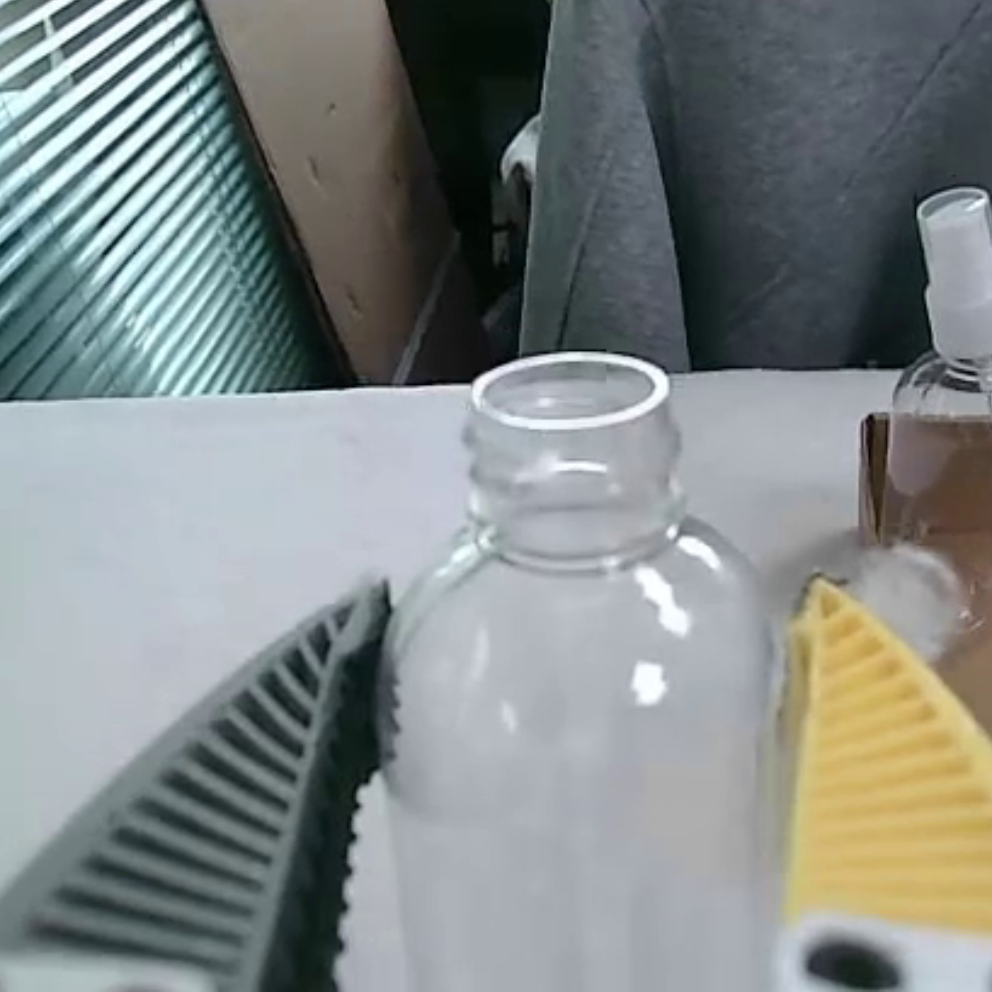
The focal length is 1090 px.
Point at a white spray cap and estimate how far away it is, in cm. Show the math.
Pixel: (971, 294)
Edges: (949, 189), (983, 358)
Apparent span = sqrt((983 - 949)^2 + (358 - 189)^2) = 172 px
Actual span: about 4.7 cm
Distance from the camera = focal length * actual span / apparent span = 1090 * 4.7 / 172 = 29.8 cm
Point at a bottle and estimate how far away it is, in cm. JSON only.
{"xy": [966, 398], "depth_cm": 30.6}
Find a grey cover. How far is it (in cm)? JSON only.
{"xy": [821, 32], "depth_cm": 47.1}
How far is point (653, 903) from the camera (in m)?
0.118
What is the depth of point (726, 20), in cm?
48.0
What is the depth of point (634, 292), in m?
0.549
